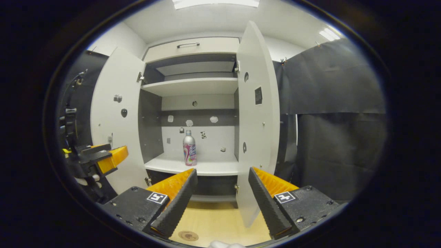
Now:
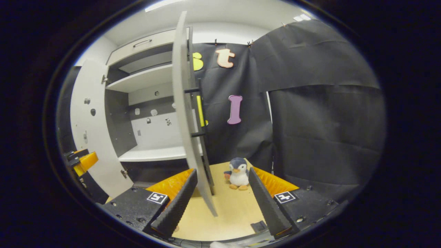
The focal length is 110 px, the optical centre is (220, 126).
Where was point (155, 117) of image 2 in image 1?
[190, 128]
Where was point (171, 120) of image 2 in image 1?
[206, 133]
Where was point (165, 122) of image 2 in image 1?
[200, 135]
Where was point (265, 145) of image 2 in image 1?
[287, 165]
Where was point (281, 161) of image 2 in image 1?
[301, 182]
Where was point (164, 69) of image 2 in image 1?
[213, 81]
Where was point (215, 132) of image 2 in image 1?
hidden
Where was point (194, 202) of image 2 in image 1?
[217, 215]
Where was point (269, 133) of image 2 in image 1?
[293, 154]
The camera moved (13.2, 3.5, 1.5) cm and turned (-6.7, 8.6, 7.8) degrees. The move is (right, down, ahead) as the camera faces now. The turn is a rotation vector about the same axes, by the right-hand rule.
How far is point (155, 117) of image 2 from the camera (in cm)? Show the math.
Same point in image 1: (190, 128)
Lens distortion: too large to triangulate
Estimated depth ≈ 61.9 cm
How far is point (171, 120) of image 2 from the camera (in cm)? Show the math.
Same point in image 1: (206, 133)
Lens distortion: too large to triangulate
Estimated depth ≈ 64.1 cm
